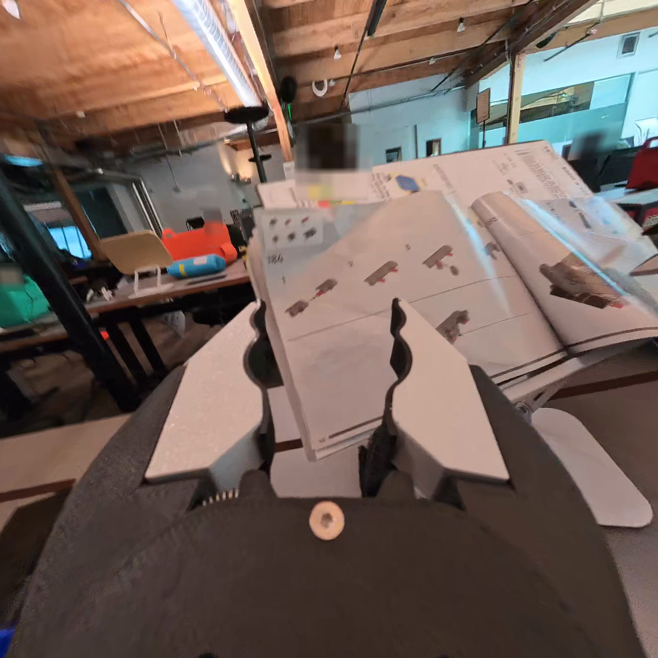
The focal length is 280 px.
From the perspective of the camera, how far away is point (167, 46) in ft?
10.222

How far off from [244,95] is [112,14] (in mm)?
1539

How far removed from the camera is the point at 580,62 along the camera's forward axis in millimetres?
4963

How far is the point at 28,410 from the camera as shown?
2208mm

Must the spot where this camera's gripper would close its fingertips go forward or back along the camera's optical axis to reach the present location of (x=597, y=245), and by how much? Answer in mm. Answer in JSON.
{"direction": "forward", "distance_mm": 169}

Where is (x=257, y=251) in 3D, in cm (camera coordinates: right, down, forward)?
(-6.2, -6.7, 23.8)

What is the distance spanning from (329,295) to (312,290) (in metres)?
0.015

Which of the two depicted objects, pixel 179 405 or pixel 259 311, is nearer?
pixel 179 405

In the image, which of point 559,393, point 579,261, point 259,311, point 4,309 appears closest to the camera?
point 259,311

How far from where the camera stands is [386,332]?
0.756 ft

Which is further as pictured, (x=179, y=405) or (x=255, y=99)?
(x=255, y=99)

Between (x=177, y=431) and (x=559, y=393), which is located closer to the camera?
(x=177, y=431)

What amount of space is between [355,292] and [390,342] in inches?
2.08

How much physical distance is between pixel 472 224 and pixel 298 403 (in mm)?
254

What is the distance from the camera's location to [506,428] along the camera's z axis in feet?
0.229

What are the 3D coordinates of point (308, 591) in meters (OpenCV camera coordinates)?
(-0.003, 0.039, 0.041)

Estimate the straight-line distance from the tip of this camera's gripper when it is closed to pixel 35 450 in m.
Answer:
0.770

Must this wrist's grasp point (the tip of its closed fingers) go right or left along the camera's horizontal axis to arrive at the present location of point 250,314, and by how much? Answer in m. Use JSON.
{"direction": "left", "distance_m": 0.033}

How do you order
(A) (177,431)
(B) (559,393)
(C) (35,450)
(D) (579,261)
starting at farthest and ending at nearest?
(C) (35,450), (B) (559,393), (D) (579,261), (A) (177,431)

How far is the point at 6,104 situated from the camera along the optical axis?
430.7 cm

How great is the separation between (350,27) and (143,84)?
3357 mm

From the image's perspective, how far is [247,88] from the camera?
12.914 ft

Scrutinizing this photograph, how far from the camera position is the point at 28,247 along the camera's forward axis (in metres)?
0.557

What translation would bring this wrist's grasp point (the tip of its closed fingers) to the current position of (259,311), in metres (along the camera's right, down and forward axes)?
(-0.031, 0.008, -0.030)

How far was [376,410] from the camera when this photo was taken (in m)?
0.213

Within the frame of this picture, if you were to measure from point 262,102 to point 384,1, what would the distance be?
2.299 m

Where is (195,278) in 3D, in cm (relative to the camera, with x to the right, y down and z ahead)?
(-90.0, -34.3, 186.2)
